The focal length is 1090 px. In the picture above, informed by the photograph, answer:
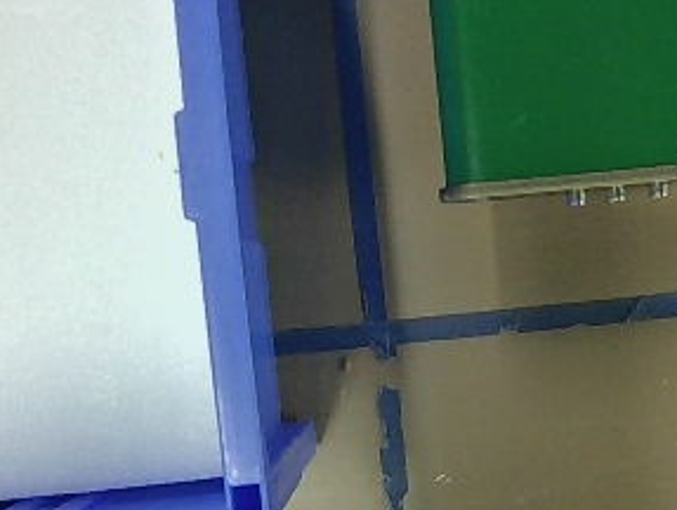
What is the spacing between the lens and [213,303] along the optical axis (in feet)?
1.01

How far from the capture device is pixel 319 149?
43.9 centimetres

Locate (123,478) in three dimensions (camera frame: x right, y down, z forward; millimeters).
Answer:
(-79, 83, 407)

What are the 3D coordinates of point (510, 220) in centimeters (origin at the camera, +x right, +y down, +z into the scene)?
(6.8, -1.4, 43.2)

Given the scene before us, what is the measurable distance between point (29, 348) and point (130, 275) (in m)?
0.05

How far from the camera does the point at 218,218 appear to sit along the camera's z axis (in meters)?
0.31

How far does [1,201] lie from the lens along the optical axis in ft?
1.36

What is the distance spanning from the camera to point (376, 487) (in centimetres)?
43.4

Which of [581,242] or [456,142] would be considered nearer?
[456,142]

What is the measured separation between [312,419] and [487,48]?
163mm

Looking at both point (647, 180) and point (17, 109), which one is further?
point (17, 109)

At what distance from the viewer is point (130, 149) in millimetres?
412

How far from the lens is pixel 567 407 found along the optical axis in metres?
0.43

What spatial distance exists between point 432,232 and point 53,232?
143mm

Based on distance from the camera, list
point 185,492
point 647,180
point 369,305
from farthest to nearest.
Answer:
1. point 369,305
2. point 185,492
3. point 647,180

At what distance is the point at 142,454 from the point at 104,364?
0.04m

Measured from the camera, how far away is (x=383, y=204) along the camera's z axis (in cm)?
43.6

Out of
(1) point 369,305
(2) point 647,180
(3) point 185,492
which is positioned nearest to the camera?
(2) point 647,180

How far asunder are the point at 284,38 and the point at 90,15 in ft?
0.24

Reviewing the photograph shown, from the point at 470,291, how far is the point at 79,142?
0.16m

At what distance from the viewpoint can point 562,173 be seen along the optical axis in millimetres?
362

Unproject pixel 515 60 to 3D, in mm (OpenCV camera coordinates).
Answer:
(59, -64, 365)
